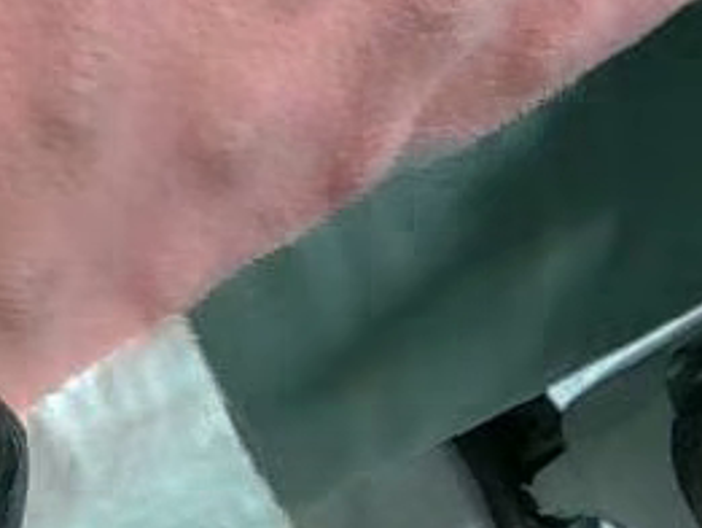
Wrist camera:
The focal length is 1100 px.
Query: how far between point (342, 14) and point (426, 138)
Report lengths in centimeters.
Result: 2.4 cm
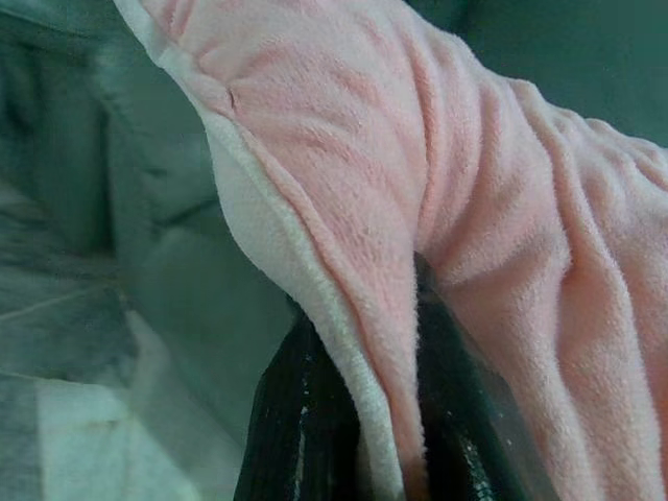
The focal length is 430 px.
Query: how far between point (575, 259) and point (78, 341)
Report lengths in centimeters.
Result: 92.9 cm
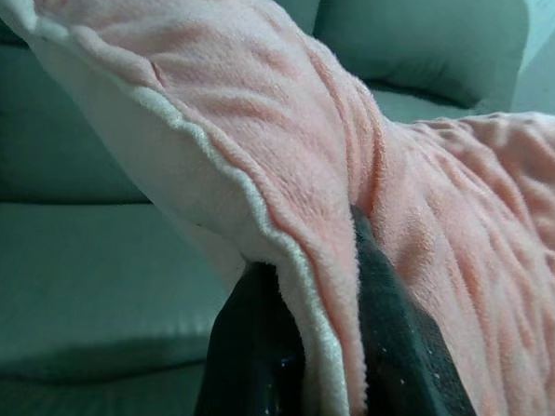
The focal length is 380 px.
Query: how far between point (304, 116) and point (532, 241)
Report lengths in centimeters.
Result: 11.8 cm
